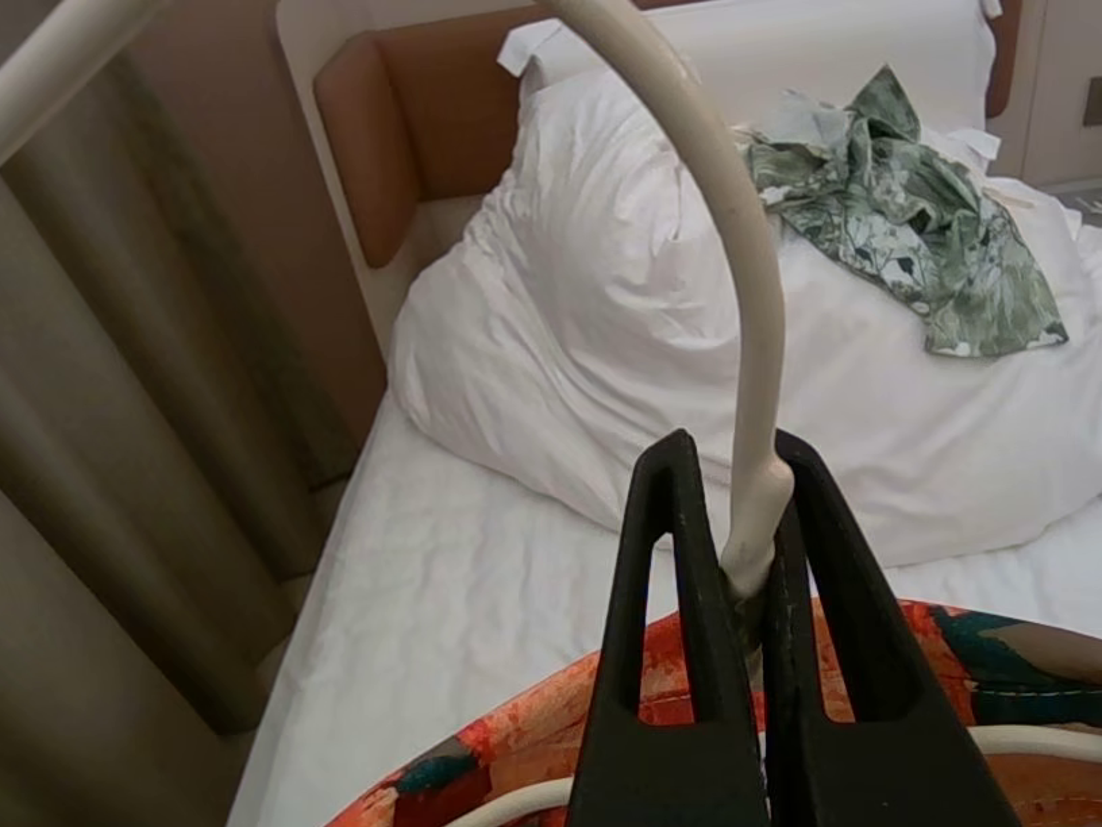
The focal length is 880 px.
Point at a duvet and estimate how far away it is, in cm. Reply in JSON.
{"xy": [864, 379], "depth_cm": 91.6}
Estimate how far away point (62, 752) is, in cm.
111.4
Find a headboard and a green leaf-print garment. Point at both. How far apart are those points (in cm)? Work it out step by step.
Headboard: pixel (365, 149), depth ≈ 142.1 cm
Green leaf-print garment: pixel (919, 231), depth ≈ 92.6 cm
Difference in the image plane ≈ 80.1 cm
Depth difference = 142.1 − 92.6 = 49.5 cm
Straight-line distance = √(difference in the image plane² + depth difference²) = √(80.1² + 49.5²) = 94.2 cm
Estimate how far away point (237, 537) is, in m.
1.703
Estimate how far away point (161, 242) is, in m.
1.669
